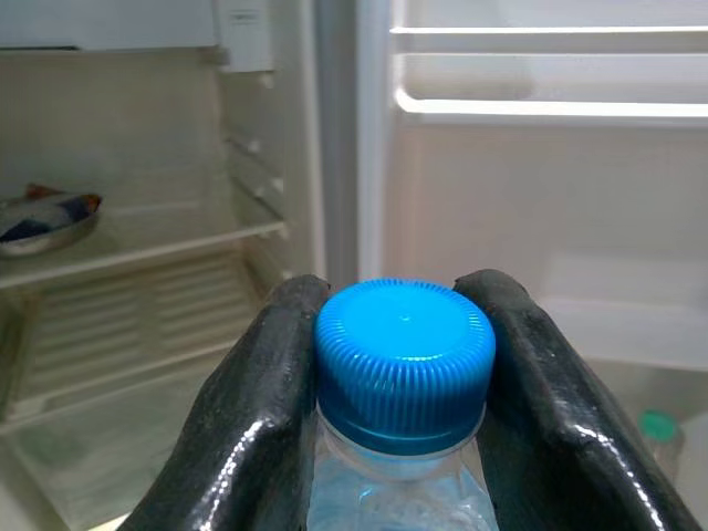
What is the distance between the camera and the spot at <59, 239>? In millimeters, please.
It's roughly 509 mm from the lens.
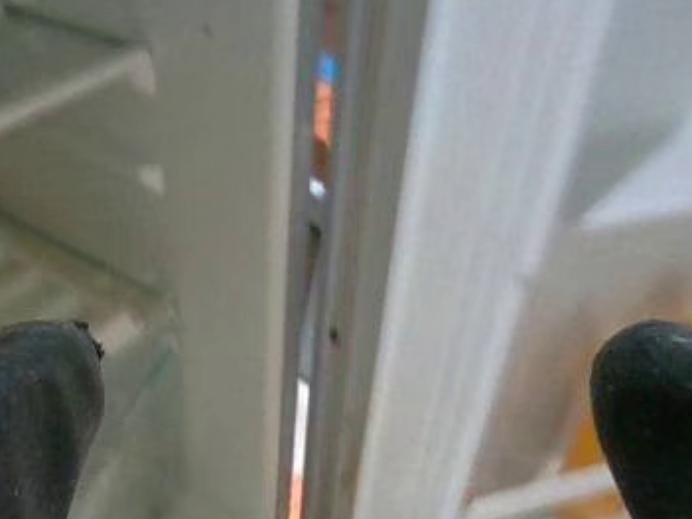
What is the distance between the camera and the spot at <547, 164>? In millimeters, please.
It's roughly 334 mm from the lens.
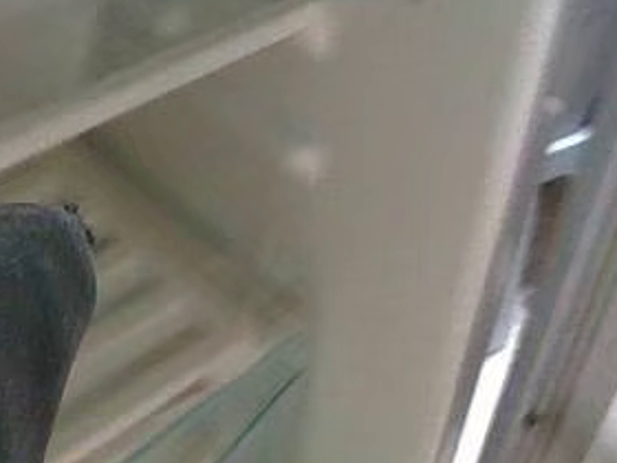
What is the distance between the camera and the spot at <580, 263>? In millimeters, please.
It's roughly 351 mm from the lens.
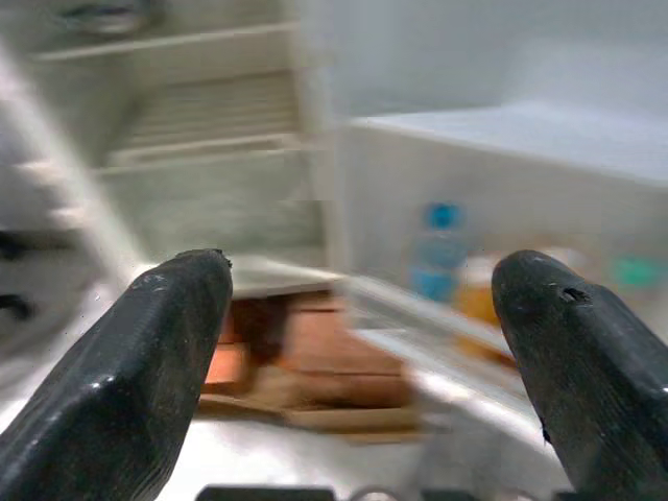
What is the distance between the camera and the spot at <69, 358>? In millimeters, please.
It's roughly 61 mm from the lens.
